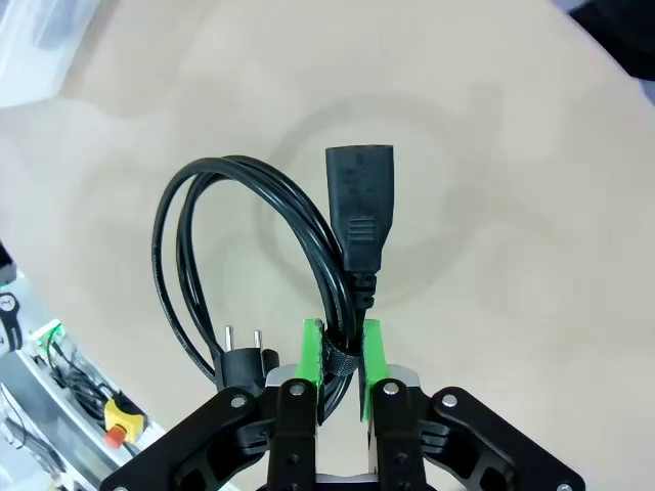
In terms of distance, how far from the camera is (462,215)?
246 millimetres

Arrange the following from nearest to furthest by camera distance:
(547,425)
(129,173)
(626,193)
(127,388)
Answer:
1. (626,193)
2. (547,425)
3. (129,173)
4. (127,388)

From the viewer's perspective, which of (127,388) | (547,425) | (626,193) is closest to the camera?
(626,193)

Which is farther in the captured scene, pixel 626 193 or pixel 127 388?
pixel 127 388

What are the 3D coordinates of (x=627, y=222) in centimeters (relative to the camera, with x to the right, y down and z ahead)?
(22.1, -2.3, 20.9)

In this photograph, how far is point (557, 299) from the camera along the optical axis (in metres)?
0.241

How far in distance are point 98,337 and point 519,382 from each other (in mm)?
469

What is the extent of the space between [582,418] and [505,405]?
0.279ft

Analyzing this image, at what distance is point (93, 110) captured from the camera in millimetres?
308

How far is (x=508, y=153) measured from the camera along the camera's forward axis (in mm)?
225

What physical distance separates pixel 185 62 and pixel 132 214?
153 mm

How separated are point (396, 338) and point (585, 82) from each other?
24.2 cm

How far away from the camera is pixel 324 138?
25.8 centimetres

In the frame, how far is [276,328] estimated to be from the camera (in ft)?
1.033

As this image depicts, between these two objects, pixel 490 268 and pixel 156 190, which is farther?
pixel 156 190

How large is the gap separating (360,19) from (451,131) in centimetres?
10.2

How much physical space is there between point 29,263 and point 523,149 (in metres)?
0.606

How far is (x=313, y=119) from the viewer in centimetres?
25.6

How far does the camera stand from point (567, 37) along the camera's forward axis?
0.187 m

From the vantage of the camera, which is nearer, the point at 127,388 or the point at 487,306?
the point at 487,306

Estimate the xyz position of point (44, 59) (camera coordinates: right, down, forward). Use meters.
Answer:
(-0.283, -0.193, 0.254)

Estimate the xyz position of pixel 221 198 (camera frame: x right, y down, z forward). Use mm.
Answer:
(-88, -45, 294)

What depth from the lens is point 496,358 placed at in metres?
0.267
